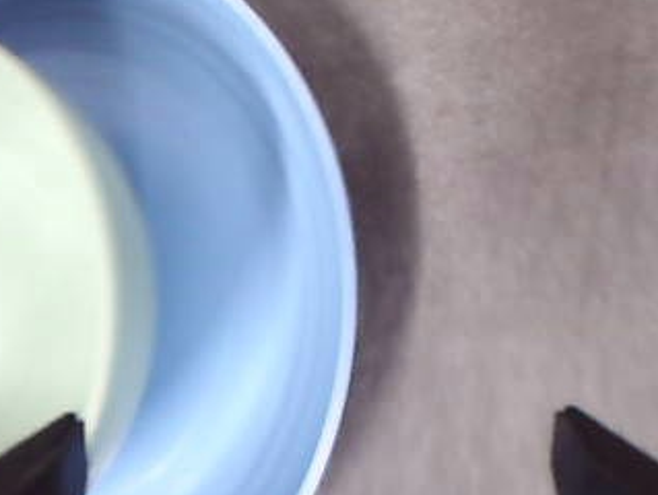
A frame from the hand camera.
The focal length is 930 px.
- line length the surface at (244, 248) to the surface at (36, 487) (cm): 13.8
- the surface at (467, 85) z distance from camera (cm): 22.8
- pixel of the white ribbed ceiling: no white ribbed ceiling in this image
